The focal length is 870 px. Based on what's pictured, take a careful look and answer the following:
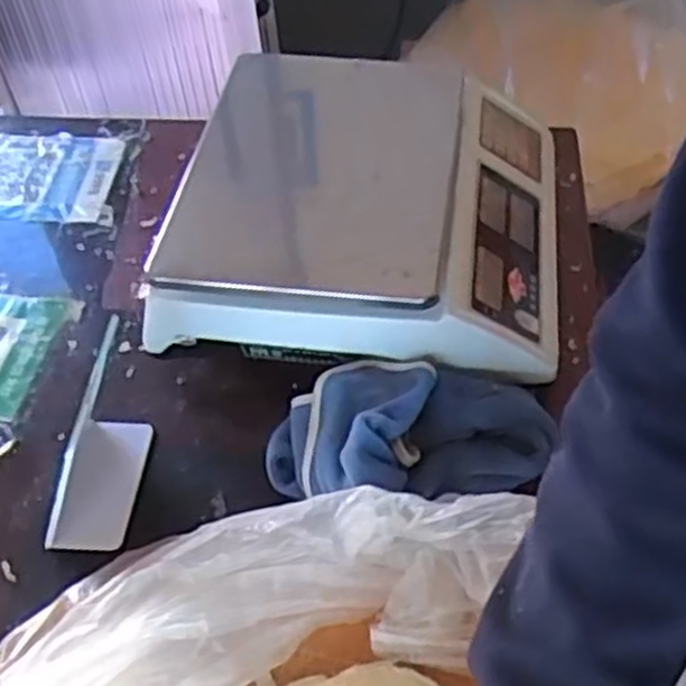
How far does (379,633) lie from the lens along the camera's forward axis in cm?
59.0

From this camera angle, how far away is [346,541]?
0.57 m

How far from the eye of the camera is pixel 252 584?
56.0cm

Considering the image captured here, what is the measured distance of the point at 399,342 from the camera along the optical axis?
0.67m

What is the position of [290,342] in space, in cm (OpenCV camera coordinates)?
(-4.0, -0.1, 69.4)

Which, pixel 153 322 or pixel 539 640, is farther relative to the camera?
pixel 153 322

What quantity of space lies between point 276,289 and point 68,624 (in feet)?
0.87

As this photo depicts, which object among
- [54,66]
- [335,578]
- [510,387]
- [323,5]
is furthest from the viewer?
[54,66]

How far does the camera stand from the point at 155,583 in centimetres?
55.2

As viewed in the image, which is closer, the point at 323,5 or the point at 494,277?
the point at 494,277

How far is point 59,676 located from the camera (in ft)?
1.75

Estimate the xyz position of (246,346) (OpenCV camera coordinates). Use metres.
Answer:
(-0.077, 0.003, 0.709)

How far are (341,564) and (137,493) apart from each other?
188mm

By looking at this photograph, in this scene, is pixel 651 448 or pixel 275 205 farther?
pixel 275 205

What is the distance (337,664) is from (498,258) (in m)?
0.34

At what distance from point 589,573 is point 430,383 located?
0.917 feet

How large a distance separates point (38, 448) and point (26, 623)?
152 mm

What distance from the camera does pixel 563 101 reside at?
1.20 m

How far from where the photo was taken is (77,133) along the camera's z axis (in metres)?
0.97

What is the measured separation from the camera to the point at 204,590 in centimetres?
55.2

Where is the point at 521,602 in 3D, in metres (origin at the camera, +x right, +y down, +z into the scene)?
(0.088, 0.127, 0.425)

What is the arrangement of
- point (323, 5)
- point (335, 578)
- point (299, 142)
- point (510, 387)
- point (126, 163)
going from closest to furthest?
point (335, 578) → point (510, 387) → point (299, 142) → point (126, 163) → point (323, 5)

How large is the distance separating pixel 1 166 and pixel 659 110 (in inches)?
33.20
